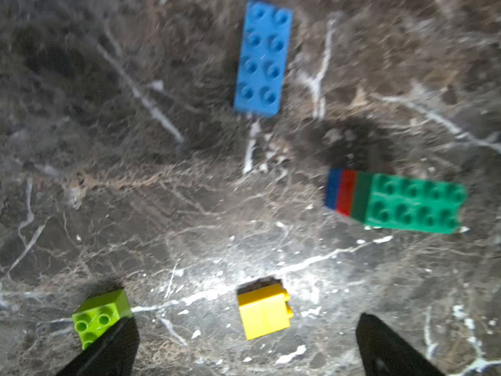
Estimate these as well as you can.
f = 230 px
(1) Should a stitched panorama frame go on the right or left edge to reveal more space on the side of the gripper opposite the lime lego brick at (102, 310)?
Solution: right
(2) If a zoomed-in crop is centered on the lime lego brick at (102, 310) and I want it on the blue brick at (268, 21) instead, which way do I slide the crop, right or left?
Solution: right
